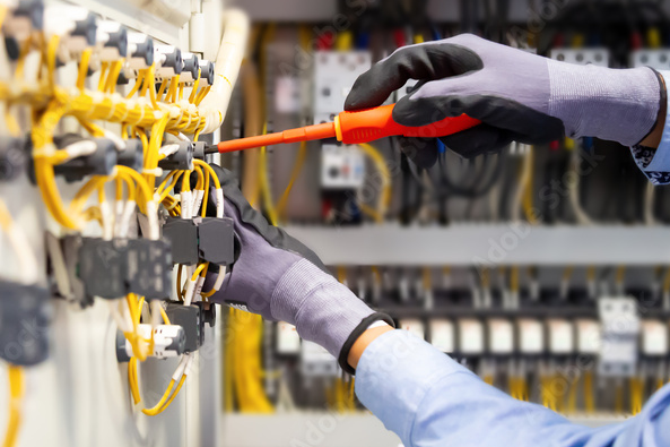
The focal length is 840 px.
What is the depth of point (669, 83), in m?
0.681
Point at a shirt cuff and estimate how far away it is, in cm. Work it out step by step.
Position in the image: (400, 378)
Edges: (381, 420), (419, 338)
Apparent size = sqrt((419 - 381)^2 + (420 - 338)^2) = 90 px
Real size: about 6.0 cm
Distance = focal length * real size / apparent size = 840 * 6.0 / 90 = 56.0 cm
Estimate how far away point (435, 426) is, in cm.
53.2
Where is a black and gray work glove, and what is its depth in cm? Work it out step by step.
Position in the image: (507, 97)
Edges: (354, 86), (657, 106)
Apparent size = sqrt((657 - 354)^2 + (106 - 86)^2) = 304 px
Real size: about 23.8 cm
Distance = focal length * real size / apparent size = 840 * 23.8 / 304 = 65.8 cm
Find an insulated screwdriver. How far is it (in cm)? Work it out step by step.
Position in the image: (349, 131)
Edges: (205, 149), (476, 120)
Apparent size = sqrt((476 - 205)^2 + (149 - 120)^2) = 273 px
Real size: about 20.6 cm
Distance = focal length * real size / apparent size = 840 * 20.6 / 273 = 63.4 cm
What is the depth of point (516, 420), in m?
0.521
